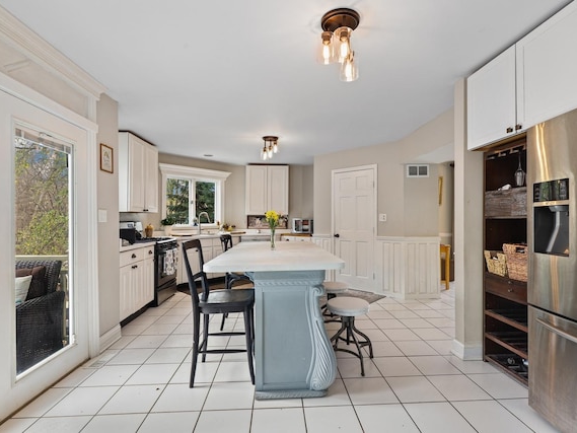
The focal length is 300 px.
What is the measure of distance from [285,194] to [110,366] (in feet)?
14.7

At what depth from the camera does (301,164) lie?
255 inches

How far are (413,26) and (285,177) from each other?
4593mm

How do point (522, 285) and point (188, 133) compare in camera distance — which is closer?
point (522, 285)

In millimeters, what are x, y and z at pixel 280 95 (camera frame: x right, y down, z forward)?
(-77, -1139, 2846)

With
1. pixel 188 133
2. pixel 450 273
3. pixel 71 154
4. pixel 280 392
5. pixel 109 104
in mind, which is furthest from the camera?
pixel 450 273

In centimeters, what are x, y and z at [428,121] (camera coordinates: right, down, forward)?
(168, -114, 361)

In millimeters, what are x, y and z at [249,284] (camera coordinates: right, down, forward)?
(-687, 1210, 5364)

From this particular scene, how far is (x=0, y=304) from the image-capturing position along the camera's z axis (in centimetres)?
171

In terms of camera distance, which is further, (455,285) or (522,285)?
(455,285)

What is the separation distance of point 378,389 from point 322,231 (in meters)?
3.54

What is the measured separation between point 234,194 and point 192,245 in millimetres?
4242

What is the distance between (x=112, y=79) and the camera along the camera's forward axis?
2504 mm

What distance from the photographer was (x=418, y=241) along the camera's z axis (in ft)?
14.3

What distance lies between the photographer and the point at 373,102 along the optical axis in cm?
302

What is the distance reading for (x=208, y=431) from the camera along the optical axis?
1.64m

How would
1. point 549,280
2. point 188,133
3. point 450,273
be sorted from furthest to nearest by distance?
point 450,273
point 188,133
point 549,280

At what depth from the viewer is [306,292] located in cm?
197

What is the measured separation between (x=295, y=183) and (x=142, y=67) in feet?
14.6

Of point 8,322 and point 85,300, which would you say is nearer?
point 8,322

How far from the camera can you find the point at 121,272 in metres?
3.13

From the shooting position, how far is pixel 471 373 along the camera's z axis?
7.37ft

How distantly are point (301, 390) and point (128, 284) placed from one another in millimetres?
2289
